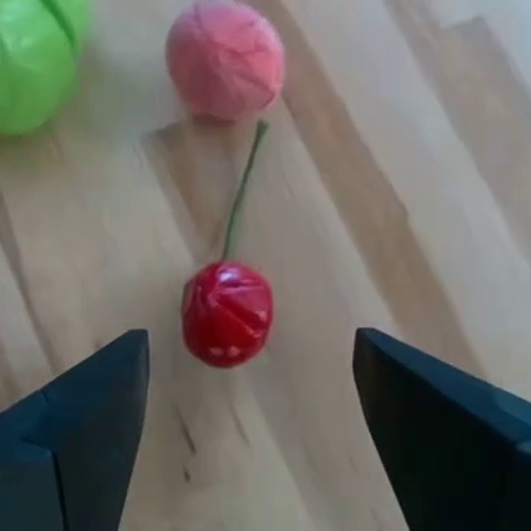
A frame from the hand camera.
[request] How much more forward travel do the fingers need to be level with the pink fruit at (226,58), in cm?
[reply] Roughly 3.3 cm.
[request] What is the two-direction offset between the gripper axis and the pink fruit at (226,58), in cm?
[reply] Move the gripper 0.7 cm left and 6.3 cm up.
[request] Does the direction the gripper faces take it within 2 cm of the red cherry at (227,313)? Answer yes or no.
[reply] Yes.
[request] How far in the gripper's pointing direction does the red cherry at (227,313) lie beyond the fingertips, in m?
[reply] That'd be 0.007 m.
